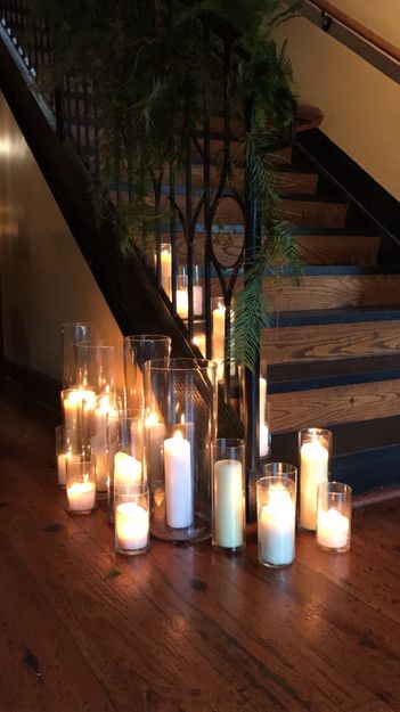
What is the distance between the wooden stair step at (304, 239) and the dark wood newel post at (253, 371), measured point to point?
4.7 feet.
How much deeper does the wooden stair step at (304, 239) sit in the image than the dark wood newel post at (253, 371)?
4.3 feet.
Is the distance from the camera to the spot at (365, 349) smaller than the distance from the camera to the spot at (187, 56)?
No.
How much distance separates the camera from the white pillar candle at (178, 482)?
8.7 feet.
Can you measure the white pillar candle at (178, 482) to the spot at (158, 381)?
0.9 feet.
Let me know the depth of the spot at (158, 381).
8.8 feet.
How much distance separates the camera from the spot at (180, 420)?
8.8 feet.
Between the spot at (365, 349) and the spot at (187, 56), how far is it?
4.0 feet.
